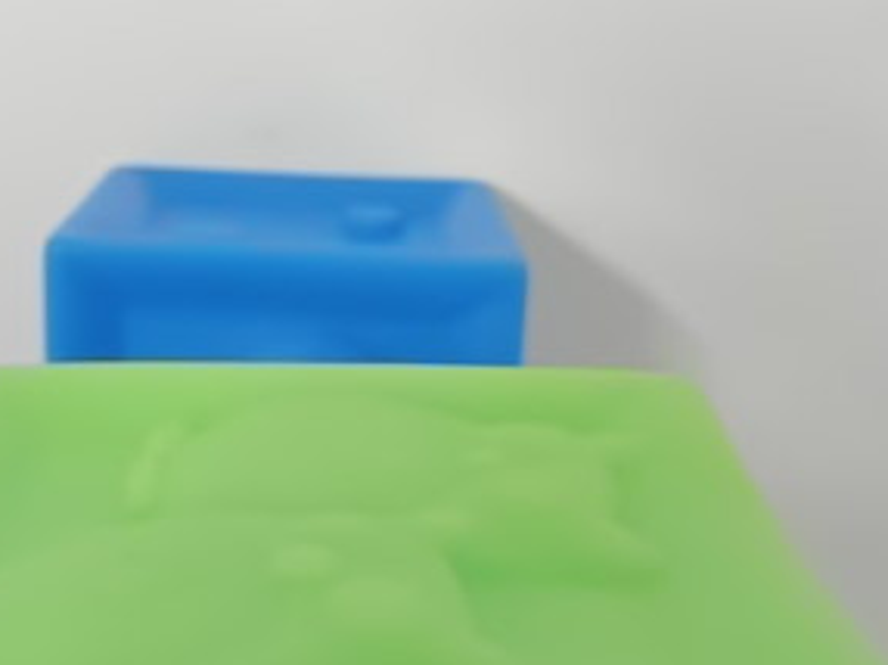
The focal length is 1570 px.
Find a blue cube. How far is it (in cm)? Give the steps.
Pixel: (178, 262)
Edges: (47, 263), (526, 268)
Size in pixels = sqrt((526 - 47)^2 + (268 - 263)^2) = 479 px
True size: about 5.3 cm
Depth = focal length * true size / size in pixels = 1570 * 5.3 / 479 = 17.4 cm
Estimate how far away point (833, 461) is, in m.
0.231
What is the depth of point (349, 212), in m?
0.205
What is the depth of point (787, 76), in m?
0.216
